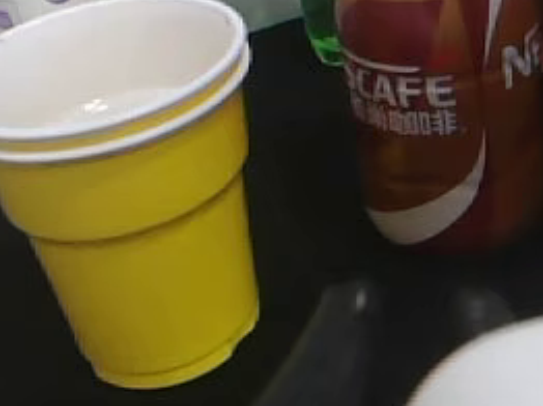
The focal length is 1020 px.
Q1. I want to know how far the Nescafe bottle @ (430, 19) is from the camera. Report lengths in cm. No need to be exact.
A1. 25 centimeters

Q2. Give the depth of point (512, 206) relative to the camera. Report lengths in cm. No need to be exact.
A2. 28 centimeters

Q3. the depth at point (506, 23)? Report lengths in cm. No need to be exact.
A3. 25 centimeters

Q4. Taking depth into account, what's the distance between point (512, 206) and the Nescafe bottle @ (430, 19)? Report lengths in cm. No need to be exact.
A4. 6 centimeters

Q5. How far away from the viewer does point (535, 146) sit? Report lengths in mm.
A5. 276 millimeters

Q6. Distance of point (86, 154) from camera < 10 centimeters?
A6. No

